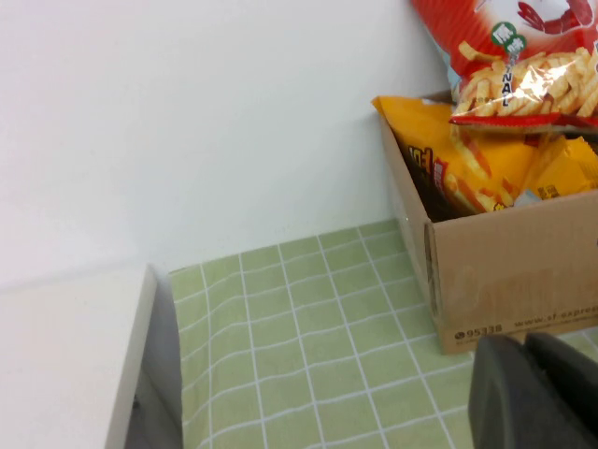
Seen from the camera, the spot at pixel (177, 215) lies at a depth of 69.5 cm.
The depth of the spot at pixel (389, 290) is 62.7 cm.
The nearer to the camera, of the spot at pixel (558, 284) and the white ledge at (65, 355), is the spot at pixel (558, 284).
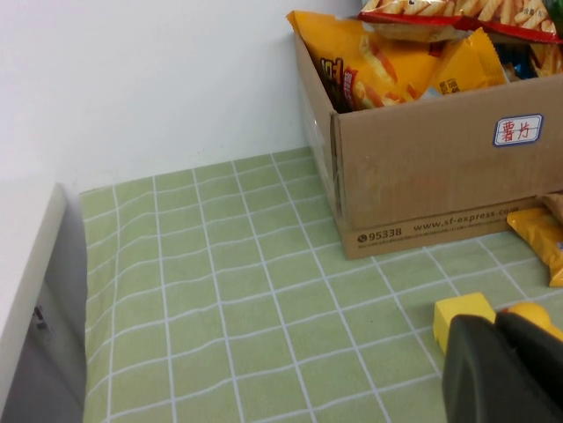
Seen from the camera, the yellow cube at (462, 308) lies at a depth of 40.4 cm.
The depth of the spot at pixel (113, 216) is 65.1 cm.
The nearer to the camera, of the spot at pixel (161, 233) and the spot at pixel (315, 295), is the spot at pixel (315, 295).
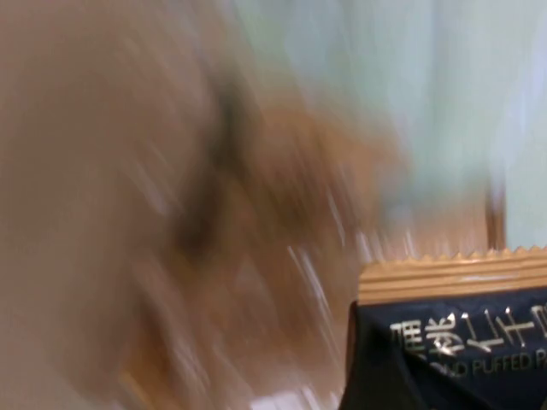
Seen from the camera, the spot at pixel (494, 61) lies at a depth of 20.5 cm.
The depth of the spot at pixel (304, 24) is 21.8 cm.
